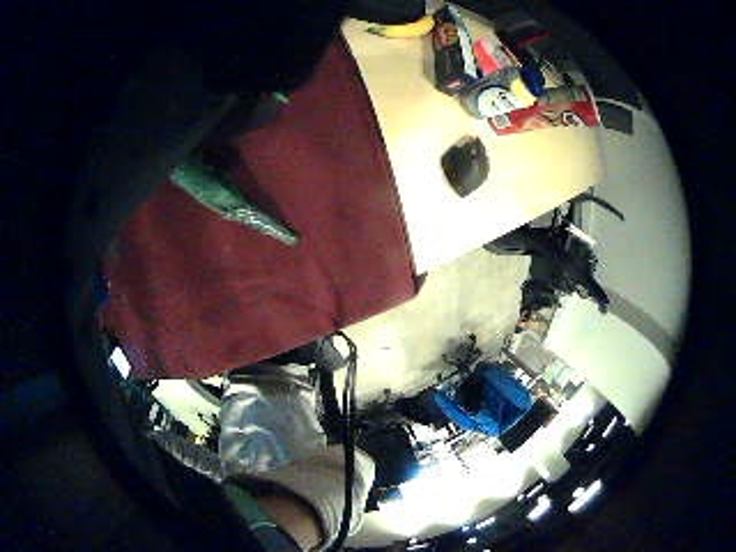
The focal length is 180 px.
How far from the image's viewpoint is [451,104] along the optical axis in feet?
0.71

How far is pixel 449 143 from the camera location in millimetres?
236

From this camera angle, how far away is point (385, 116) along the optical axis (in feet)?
0.70

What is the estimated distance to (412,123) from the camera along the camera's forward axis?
8.67 inches

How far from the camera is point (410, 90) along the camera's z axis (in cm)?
20.4

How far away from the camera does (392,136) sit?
0.734 feet

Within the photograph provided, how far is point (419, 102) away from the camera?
21.1cm
